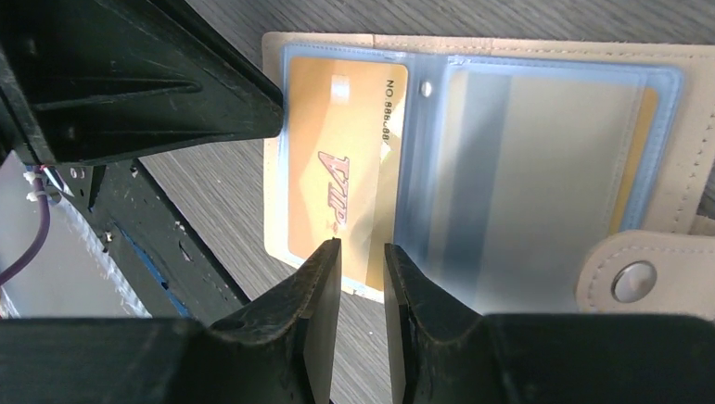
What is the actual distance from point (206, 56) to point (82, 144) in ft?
0.173

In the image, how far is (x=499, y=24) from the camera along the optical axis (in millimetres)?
118

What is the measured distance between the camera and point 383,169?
0.479 ft

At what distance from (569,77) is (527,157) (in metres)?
0.024

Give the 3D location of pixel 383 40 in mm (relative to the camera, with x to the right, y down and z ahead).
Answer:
(9, -57, 140)

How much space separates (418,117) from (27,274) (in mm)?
582

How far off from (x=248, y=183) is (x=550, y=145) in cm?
14.6

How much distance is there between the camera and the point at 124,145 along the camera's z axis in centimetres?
14.4

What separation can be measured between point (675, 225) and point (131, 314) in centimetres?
36.8

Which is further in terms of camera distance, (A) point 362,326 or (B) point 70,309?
(B) point 70,309

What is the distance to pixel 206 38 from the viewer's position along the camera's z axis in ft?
0.478

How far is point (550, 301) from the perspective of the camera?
0.122 meters

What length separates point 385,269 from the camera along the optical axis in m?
0.149

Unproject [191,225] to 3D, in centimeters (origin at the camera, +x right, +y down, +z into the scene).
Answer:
(-10.3, 1.5, 25.1)

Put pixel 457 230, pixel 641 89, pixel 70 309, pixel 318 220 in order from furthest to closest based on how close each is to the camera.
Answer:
pixel 70 309 → pixel 318 220 → pixel 457 230 → pixel 641 89

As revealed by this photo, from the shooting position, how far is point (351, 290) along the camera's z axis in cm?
17.2

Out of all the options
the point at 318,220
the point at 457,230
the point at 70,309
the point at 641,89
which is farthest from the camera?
the point at 70,309

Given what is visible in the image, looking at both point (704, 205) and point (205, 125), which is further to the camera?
point (205, 125)

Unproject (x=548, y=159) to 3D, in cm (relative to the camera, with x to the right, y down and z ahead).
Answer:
(5.5, -1.2, 11.4)

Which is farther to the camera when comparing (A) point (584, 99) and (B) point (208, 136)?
(B) point (208, 136)

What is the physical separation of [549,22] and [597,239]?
0.205ft

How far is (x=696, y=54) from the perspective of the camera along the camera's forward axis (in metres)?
0.094

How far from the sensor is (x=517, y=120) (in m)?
0.117
